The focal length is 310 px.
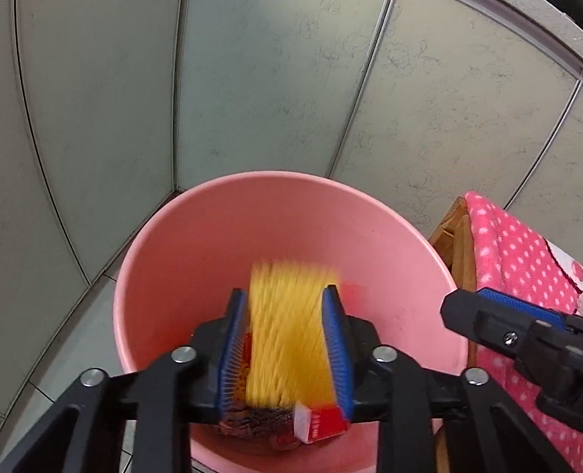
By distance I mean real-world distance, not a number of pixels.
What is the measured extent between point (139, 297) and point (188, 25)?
569mm

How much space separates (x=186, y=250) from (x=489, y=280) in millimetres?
225

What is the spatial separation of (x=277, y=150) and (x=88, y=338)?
57.7 centimetres

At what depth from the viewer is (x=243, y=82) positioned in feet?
1.813

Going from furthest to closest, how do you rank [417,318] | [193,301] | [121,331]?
[193,301] > [417,318] > [121,331]

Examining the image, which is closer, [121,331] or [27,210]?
[121,331]

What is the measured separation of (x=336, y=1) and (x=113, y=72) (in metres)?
0.389

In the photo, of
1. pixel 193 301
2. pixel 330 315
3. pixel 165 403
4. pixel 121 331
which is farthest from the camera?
pixel 193 301

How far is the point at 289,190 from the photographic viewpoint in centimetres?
24.7

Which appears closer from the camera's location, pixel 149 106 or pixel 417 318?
pixel 417 318

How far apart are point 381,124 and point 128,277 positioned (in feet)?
1.704

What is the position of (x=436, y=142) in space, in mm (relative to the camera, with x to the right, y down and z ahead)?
(279, -175, 527)

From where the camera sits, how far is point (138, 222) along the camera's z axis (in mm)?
682

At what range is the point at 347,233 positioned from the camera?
26.3cm

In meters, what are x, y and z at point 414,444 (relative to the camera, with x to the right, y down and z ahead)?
(0.025, 0.043, 0.050)

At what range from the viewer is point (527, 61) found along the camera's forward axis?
14.10 inches

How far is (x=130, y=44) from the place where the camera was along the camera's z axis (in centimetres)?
39.2

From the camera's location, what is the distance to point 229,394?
77 millimetres

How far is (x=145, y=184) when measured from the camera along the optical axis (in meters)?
0.649

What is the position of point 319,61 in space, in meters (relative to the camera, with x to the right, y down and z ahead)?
(0.052, -0.310, 0.488)

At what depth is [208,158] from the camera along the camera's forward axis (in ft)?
2.309

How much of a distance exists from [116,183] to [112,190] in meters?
0.016
